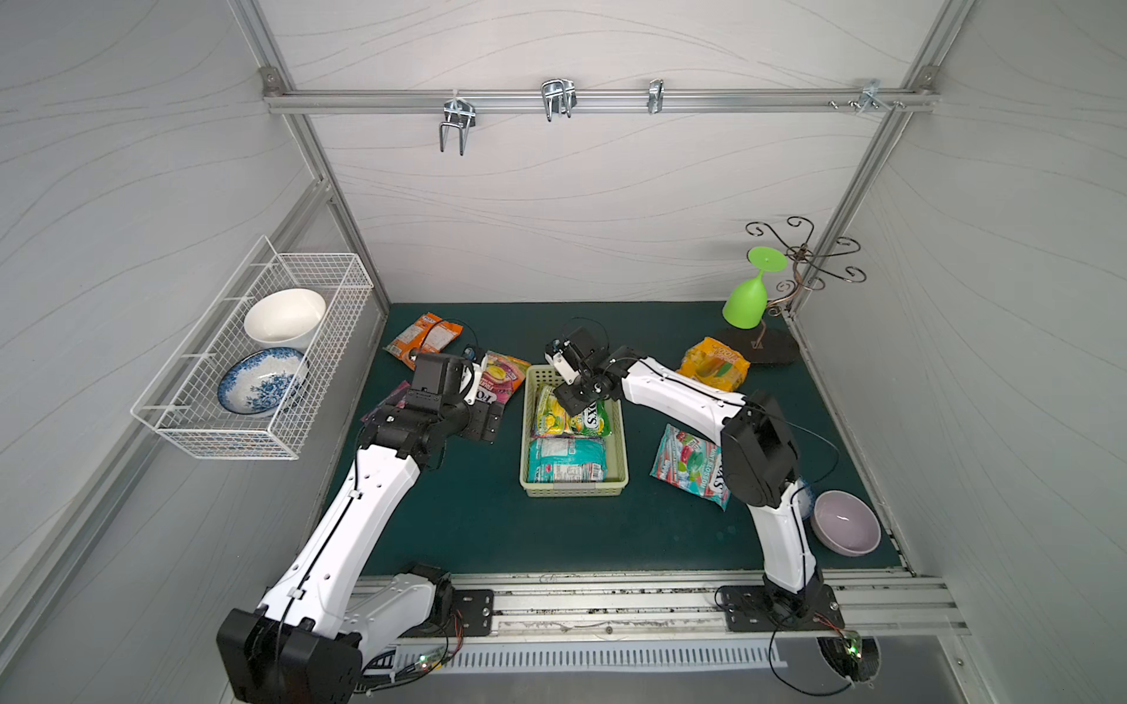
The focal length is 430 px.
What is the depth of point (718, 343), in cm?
110.5
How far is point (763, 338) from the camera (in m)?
1.114
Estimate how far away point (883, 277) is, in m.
0.926
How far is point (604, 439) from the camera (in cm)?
96.0
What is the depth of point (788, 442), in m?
0.564
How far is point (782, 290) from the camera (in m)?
0.977
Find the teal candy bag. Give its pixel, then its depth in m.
(549, 459), 0.906 m
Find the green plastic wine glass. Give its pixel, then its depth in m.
(745, 307), 0.926 m
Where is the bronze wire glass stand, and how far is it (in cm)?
(759, 344), 113.4 cm
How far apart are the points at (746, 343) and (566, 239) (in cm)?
54.5
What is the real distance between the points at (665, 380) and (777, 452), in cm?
17.2
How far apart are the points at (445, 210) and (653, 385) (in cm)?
70.1
